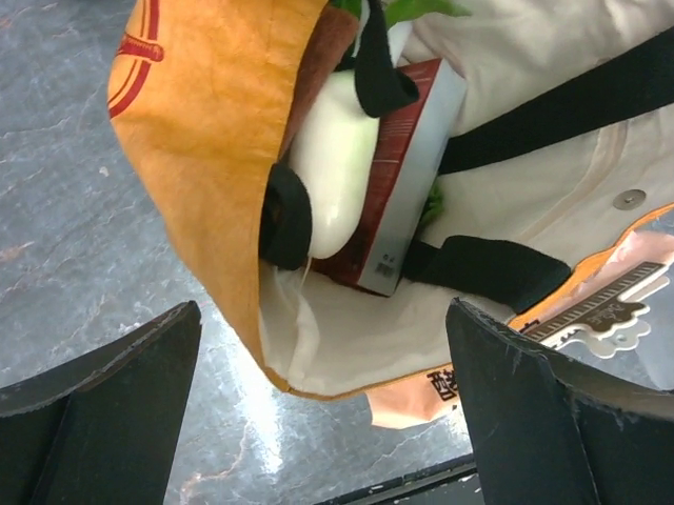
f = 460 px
(1) Okay, the surface at (428, 27) versus the surface at (197, 369): which one's closer to the camera?
Solution: The surface at (428, 27).
(2) Of the surface at (86, 369) and the surface at (461, 118), which has the smaller depth?
Solution: The surface at (86, 369).
(3) closest to cam between the surface at (3, 270) and the surface at (571, 101)?
Solution: The surface at (571, 101).
(4) distance from camera to the surface at (264, 363)?
Solution: About 0.170 m.
(5) Judging from the image, how far is the surface at (197, 369) from the surface at (461, 118)?
Solution: About 0.337 m.
